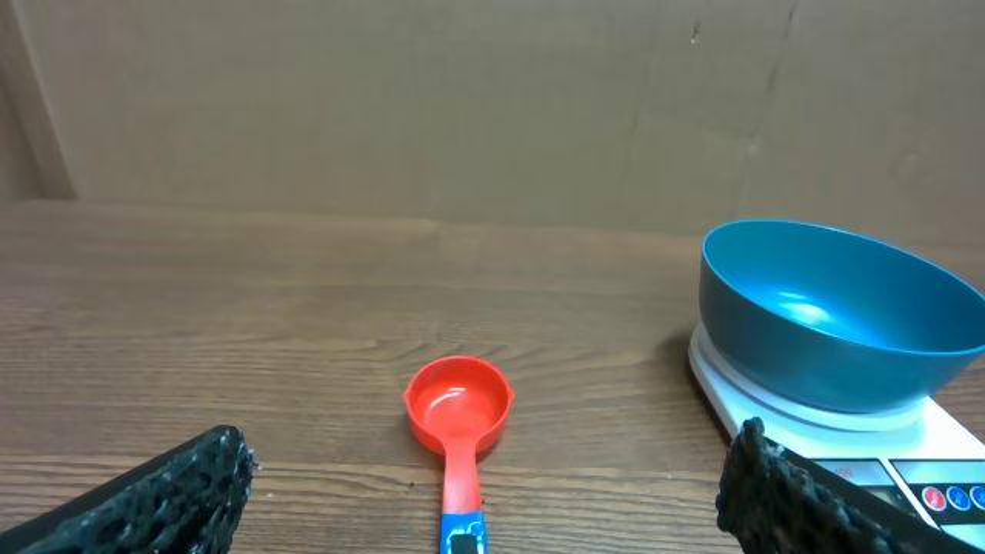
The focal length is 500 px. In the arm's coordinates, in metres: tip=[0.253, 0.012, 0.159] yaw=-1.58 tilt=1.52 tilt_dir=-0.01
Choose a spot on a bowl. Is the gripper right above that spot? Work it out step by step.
Bowl: pixel (839, 316)
Where the gripper would land: below the picture
Offset right in the picture ≈ 0.276 m
Offset up in the picture ≈ 0.257 m
Picture right, in the arm's axes = (cos(yaw), sin(yaw)) = (cos(-1.58), sin(-1.58)) = (-0.009, -1.000)
Picture up, in the arm's axes = (-sin(yaw), cos(yaw)) = (1.000, -0.009)
Move = offset right * picture right + offset up * picture up = 0.276 * (-0.009, -1.000) + 0.257 * (1.000, -0.009) = (0.255, -0.278) m
Target = tip + move = (0.253, 0.012) + (0.255, -0.278) = (0.508, -0.266) m
Distance to move = sqrt(0.255^2 + (-0.278)^2) = 0.377 m
Lined up (within 0.02 m)? 0.377 >= 0.02, so no
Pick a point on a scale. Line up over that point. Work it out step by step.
Scale: pixel (908, 470)
Where the gripper would land: below the picture
Offset right in the picture ≈ 0.253 m
Offset up in the picture ≈ 0.133 m
Picture right, in the arm's axes = (cos(yaw), sin(yaw)) = (cos(-1.58), sin(-1.58)) = (-0.009, -1.000)
Picture up, in the arm's axes = (-sin(yaw), cos(yaw)) = (1.000, -0.009)
Move = offset right * picture right + offset up * picture up = 0.253 * (-0.009, -1.000) + 0.133 * (1.000, -0.009) = (0.131, -0.254) m
Target = tip + move = (0.253, 0.012) + (0.131, -0.254) = (0.384, -0.242) m
Distance to move = sqrt(0.131^2 + (-0.254)^2) = 0.286 m
Lined up before moving (within 0.02 m)? 0.286 >= 0.02, so no
